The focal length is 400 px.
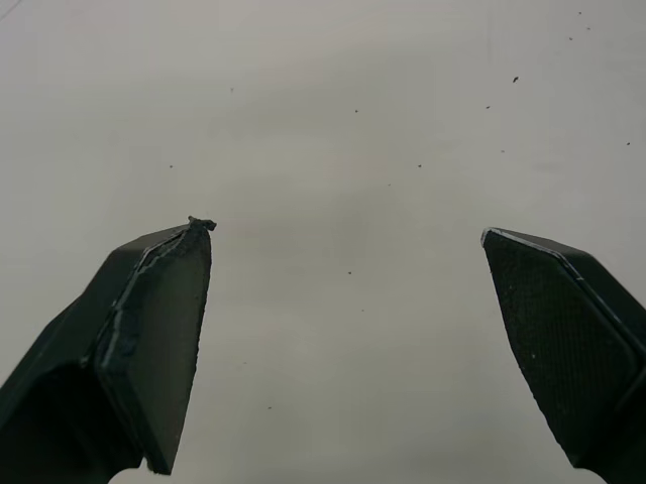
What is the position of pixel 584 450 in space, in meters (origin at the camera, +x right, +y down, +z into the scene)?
(0.044, 0.035, 0.066)

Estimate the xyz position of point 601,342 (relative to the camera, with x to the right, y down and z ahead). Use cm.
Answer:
(4.4, 1.6, 6.2)

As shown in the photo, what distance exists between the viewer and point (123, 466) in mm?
64

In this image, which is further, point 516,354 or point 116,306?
point 516,354

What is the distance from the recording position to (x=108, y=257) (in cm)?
6.7

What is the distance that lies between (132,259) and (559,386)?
80mm

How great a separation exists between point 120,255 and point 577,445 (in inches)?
3.36

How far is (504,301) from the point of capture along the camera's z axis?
0.305ft

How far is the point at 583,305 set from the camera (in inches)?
2.55

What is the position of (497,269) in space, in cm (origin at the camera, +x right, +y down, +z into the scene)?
(4.2, 0.7, 9.5)

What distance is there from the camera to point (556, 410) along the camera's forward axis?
0.073 m

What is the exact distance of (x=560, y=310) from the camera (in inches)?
2.78

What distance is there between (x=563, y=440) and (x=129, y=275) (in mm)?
81

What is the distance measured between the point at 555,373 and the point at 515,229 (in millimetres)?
64

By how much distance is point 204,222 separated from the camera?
136 mm

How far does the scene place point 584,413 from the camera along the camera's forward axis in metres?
0.066

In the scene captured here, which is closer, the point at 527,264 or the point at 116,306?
the point at 116,306

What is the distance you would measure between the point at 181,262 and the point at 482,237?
0.083 meters

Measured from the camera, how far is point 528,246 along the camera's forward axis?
0.081 metres
